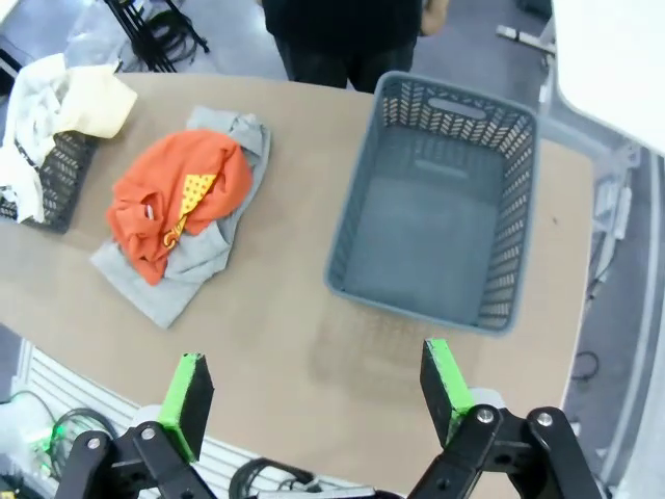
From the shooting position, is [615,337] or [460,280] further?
[615,337]

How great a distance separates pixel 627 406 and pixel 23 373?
226.6cm

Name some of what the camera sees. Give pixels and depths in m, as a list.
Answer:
- empty grey basket [436, 208]: 0.538 m

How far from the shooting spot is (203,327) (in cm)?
54.2

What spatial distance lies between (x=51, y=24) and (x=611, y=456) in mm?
4520

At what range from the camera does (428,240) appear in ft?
1.743

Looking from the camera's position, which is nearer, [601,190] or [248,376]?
[248,376]

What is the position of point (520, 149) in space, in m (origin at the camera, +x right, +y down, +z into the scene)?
(0.266, -0.155, 0.477)

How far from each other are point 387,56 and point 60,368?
1.053 meters

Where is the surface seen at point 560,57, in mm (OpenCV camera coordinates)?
(459, -404, 585)

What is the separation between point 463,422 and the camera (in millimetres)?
89

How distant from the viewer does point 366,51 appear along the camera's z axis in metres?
0.732

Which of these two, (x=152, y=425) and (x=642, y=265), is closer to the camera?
(x=152, y=425)

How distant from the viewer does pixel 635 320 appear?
1.320 m

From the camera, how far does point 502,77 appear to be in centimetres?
153.7

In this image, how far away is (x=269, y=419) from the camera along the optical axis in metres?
0.509

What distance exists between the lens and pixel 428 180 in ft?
1.797

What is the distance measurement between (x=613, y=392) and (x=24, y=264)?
2.113m
